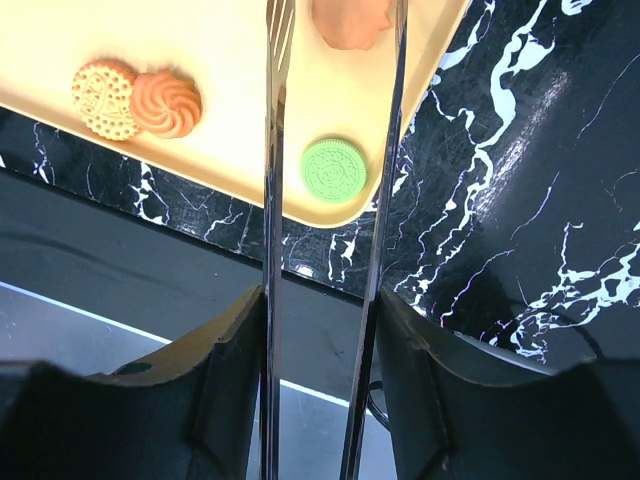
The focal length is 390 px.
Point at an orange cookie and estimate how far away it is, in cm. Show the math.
Pixel: (103, 84)
Edges: (102, 61), (107, 138)
Size in pixels = √((107 − 102)² + (138 − 61)²) = 77 px
True size ≈ 4.8 cm
Depth = focal length × true size ÷ size in pixels = 390 × 4.8 ÷ 77 = 24.3 cm
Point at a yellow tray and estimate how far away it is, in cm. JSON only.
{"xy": [212, 40], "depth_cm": 22.7}
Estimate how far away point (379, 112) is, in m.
0.237
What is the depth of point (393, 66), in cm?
22.2
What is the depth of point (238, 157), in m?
0.265
